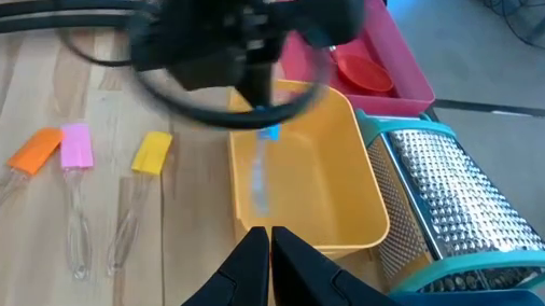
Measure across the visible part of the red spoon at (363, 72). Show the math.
True size ~ 9.8 cm
Edge pixels: (335, 61), (394, 85)
Size in the image = sqrt((394 - 335)**2 + (85 - 61)**2) = 64 px
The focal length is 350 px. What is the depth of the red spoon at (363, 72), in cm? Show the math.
Distance = focal length * true size / size in the image = 350 * 9.8 / 64 = 53.6 cm
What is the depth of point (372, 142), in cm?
40.8
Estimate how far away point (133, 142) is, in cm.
40.9
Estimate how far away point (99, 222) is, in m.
0.351
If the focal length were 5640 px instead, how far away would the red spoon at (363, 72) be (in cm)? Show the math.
Distance = focal length * true size / size in the image = 5640 * 9.8 / 64 = 863.6 cm
